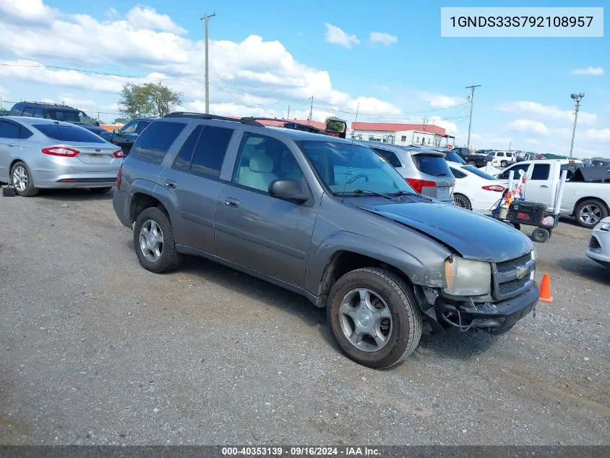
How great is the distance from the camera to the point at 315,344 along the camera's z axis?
426 centimetres

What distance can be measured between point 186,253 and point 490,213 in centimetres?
858

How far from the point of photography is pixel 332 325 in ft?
13.4

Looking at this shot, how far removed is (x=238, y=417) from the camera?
311 centimetres

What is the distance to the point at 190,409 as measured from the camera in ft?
10.4

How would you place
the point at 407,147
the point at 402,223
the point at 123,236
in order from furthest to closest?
the point at 407,147
the point at 123,236
the point at 402,223

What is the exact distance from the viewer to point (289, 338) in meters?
4.32

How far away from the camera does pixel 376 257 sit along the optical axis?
12.3ft

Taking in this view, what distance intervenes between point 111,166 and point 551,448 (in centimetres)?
933

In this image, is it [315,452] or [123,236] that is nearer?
[315,452]

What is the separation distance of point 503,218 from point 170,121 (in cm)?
744

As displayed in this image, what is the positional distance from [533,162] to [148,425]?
12609 mm

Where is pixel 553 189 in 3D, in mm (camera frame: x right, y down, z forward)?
(6336, -1015, 12434)

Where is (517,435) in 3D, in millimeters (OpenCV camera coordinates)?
(1380, 1340, 3169)

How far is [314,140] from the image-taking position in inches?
192

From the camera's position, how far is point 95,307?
15.4 ft

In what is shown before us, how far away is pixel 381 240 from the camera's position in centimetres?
378

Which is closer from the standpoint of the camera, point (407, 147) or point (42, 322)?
point (42, 322)

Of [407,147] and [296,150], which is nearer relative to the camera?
[296,150]

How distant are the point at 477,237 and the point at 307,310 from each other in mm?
1961

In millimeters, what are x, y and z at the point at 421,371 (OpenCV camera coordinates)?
(935, 1148, 3926)

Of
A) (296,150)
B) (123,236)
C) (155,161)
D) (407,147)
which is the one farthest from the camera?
(407,147)

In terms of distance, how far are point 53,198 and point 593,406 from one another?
1003 centimetres
